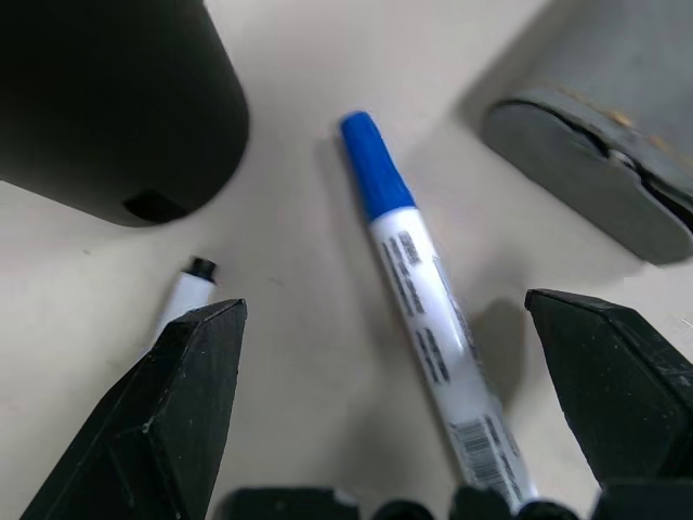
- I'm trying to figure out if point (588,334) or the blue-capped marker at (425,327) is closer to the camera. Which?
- point (588,334)
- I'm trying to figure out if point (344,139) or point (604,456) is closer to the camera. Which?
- point (604,456)
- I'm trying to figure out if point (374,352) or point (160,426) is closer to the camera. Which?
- point (160,426)
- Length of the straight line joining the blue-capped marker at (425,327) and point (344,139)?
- 5.7 cm
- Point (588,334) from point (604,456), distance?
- 2.2 cm
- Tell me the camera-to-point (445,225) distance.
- 11.6 cm
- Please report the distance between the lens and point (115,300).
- 12.0 cm
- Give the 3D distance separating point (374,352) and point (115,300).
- 7.4 cm
